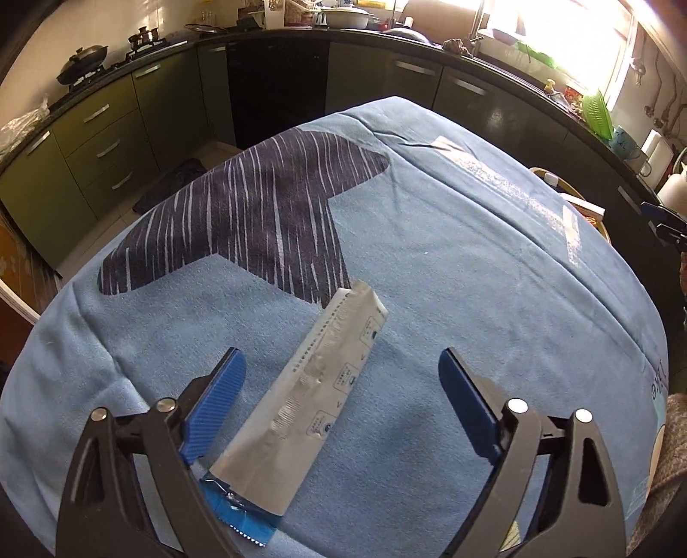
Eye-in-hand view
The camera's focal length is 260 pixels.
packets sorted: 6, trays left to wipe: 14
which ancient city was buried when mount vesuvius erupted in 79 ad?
pompeii was buried by that eruption, along with nearby herculaneum.
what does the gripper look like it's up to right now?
it seems to be reaching for the packet lying between its open fingers.
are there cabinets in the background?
yes, along the walls
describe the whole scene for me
an open two-fingered gripper is over a table with a blue cloth that has a dark striped patch on it, and a long silvery packet with a blue end lies between the fingers. behind the table is a kitchen with green cabinets, a dark countertop, pots on a stove and a bright window.
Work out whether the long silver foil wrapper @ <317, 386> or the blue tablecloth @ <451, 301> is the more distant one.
The blue tablecloth.
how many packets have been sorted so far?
6 packets
